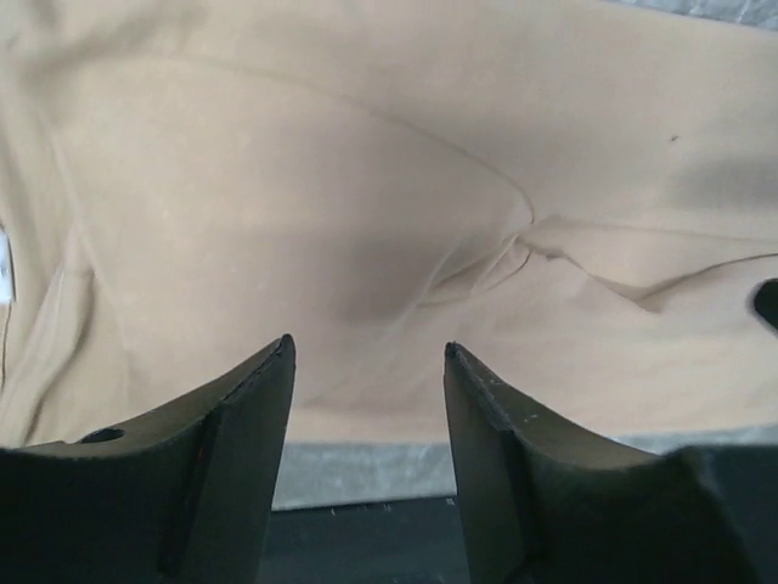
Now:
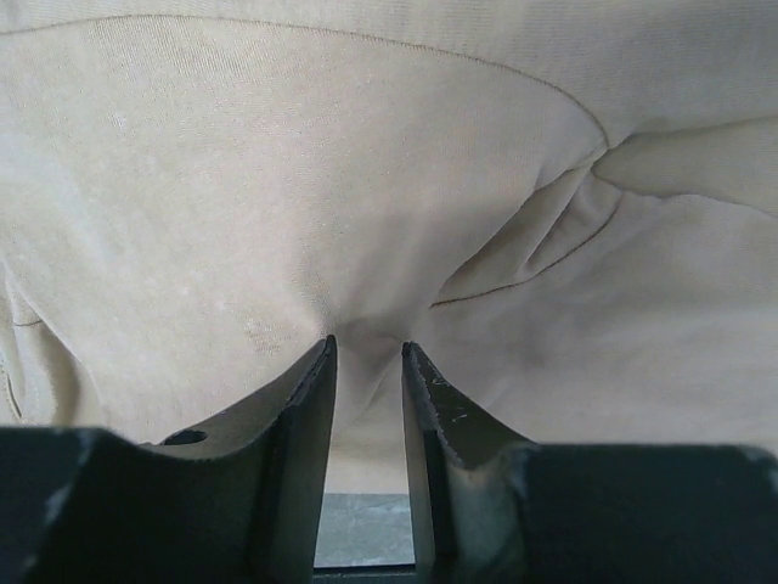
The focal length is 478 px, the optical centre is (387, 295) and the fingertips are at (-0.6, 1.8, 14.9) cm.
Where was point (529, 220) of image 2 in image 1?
[485, 259]
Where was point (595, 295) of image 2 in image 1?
[505, 311]
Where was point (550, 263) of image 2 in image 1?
[487, 288]
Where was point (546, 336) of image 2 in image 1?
[475, 336]
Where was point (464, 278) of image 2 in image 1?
[437, 290]
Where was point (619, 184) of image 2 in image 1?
[529, 246]
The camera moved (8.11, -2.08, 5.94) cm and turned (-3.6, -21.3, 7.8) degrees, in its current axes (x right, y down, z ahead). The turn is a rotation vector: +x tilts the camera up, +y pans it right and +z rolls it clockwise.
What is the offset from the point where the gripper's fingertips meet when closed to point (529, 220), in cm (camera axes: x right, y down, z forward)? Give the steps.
In image 1: (485, 259)
Lens distortion: small
With the camera's turn undone = (485, 259) rotated by (3.6, 21.3, -7.8) degrees = (688, 191)
Shift in x = 688 - 529 = 159 px
Pixels from centre = 688 - 387 = 301 px
Depth = (focal length * move right - pixels from centre * move ahead) / shift = (478 * 8.11 - 301 * 5.94) / 159 = (3876.58 - 1787.94) / 159 = 2088.64 / 159 = 13.1 cm
Right of the camera = (x - centre x) * depth / focal length = (529 - 387) * 13.1 / 478 = 3.9 cm
Down from the camera = (y - centre y) * depth / focal length = (220 - 295) * 13.1 / 478 = -2.1 cm
Offset = (right, down, depth) - fingertips = (3.9, -2.1, 13.1) - (-0.6, 1.8, 14.9) = (4.5, -3.9, -1.8) cm
Would the fingertips close on that exact spot? no
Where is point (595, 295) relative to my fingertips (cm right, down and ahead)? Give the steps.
In image 1: (505, 311)
Lens distortion: small
With the camera's turn undone = (505, 311) rotated by (3.6, 21.3, -7.8) degrees = (723, 248)
Shift in x = 723 - 595 = 128 px
Pixels from centre = 723 - 387 = 336 px
Depth = (focal length * move right - pixels from centre * move ahead) / shift = (478 * 8.11 - 336 * 5.94) / 128 = (3876.58 - 1995.84) / 128 = 1880.74 / 128 = 14.7 cm
Right of the camera = (x - centre x) * depth / focal length = (595 - 387) * 14.7 / 478 = 6.4 cm
Down from the camera = (y - centre y) * depth / focal length = (295 - 295) * 14.7 / 478 = 0.0 cm
Offset = (right, down, depth) - fingertips = (6.4, 0.0, 14.7) - (-0.6, 1.8, 14.9) = (7.0, -1.8, -0.2) cm
Would the fingertips close on that exact spot? no
